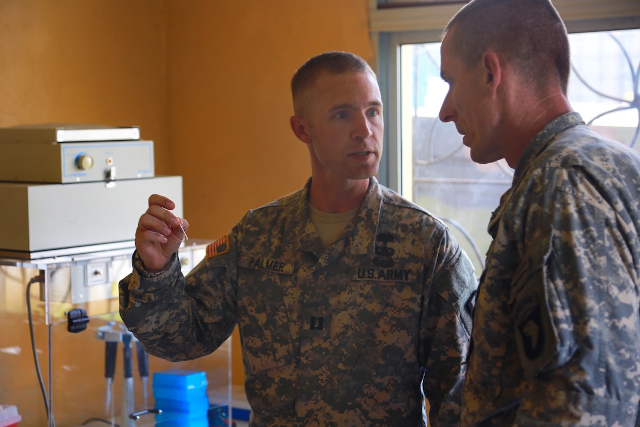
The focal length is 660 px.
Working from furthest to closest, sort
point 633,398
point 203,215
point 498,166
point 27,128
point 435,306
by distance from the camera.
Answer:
point 203,215, point 498,166, point 27,128, point 435,306, point 633,398

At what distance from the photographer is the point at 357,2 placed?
2746mm

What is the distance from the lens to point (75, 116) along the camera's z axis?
9.00ft

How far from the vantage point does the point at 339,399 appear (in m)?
1.42

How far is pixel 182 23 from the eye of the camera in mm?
3178

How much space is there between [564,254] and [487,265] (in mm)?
158

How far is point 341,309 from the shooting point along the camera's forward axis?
145 cm

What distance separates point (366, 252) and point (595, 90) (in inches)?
57.6

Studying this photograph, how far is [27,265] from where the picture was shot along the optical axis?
1853 mm

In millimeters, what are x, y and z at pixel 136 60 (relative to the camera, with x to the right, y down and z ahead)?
(-848, -705, 3068)

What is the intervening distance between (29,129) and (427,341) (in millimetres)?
1352

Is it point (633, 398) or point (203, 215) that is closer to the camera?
point (633, 398)

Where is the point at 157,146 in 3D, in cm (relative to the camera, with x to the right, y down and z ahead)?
(-79, -32, 321)

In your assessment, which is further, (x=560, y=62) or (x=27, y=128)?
(x=27, y=128)

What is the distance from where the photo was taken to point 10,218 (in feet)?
6.14

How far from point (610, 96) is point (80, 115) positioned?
209 cm

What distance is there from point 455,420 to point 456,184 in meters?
1.56

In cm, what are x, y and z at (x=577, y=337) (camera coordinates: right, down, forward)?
(31, 15, 81)

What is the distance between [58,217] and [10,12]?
1.01 m

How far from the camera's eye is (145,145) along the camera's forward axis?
85.6 inches

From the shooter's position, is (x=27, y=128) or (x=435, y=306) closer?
(x=435, y=306)

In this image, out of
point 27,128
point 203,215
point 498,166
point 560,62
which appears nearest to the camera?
point 560,62

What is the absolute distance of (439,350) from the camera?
1.38m
